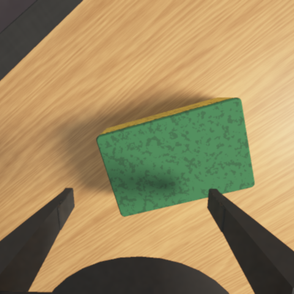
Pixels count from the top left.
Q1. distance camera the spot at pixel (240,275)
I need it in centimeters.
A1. 22.7 cm

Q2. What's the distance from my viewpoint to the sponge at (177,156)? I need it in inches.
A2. 6.0 in

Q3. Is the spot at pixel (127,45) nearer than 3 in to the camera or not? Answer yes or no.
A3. no

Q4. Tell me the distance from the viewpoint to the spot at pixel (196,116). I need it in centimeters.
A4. 14.7 cm

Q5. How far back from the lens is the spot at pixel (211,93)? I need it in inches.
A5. 7.2 in

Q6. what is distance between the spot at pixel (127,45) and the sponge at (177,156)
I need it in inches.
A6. 3.9 in

